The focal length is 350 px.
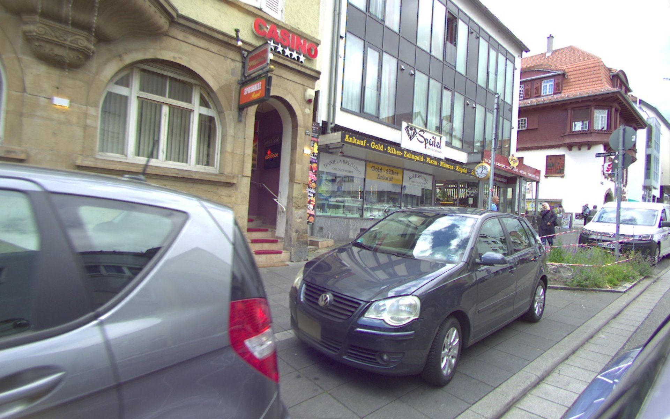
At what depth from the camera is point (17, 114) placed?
15.0 feet

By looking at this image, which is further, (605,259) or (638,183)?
(638,183)

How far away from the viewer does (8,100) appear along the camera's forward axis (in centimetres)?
454

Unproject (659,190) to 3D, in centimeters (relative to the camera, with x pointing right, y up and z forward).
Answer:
(3748, 166, 3954)

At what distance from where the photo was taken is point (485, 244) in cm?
469

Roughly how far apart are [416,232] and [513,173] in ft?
58.1

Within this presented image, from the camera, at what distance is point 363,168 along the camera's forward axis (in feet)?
43.4

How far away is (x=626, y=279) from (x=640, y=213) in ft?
23.2

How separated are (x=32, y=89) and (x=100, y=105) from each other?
869 millimetres

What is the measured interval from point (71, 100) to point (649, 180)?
47324 millimetres

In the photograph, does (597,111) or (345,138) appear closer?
(345,138)

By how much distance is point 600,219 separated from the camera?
35.5 ft

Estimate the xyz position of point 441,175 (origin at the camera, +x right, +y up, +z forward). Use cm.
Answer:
(546, 140, 1702)

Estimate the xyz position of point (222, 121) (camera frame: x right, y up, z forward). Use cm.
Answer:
(-206, 154, 660)

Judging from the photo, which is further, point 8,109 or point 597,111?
point 597,111

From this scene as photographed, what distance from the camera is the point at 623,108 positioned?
2673 centimetres

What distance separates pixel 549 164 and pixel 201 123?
28.6 meters

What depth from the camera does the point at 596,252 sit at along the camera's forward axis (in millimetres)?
7781

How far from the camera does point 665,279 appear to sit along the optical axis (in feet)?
25.4

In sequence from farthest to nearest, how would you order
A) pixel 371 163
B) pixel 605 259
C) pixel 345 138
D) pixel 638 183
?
pixel 638 183, pixel 371 163, pixel 345 138, pixel 605 259

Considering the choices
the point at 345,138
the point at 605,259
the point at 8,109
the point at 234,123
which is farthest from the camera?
the point at 345,138

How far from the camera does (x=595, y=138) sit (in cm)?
2498

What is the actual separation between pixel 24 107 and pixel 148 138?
187 centimetres
